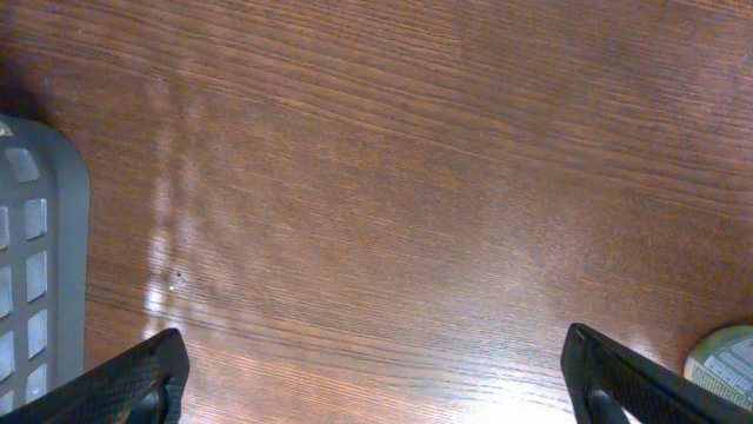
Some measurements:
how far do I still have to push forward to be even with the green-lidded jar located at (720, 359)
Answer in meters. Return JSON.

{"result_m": 0.104}

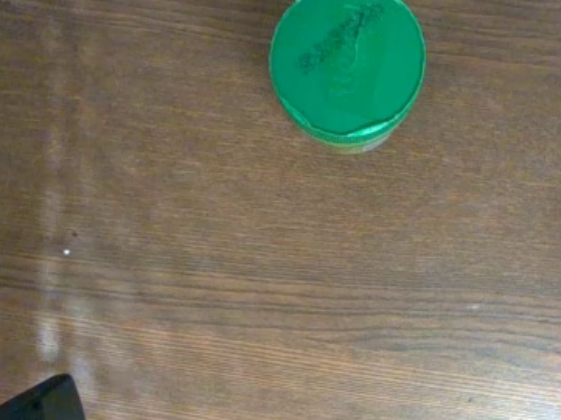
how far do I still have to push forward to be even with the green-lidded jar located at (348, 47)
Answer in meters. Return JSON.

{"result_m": 0.150}

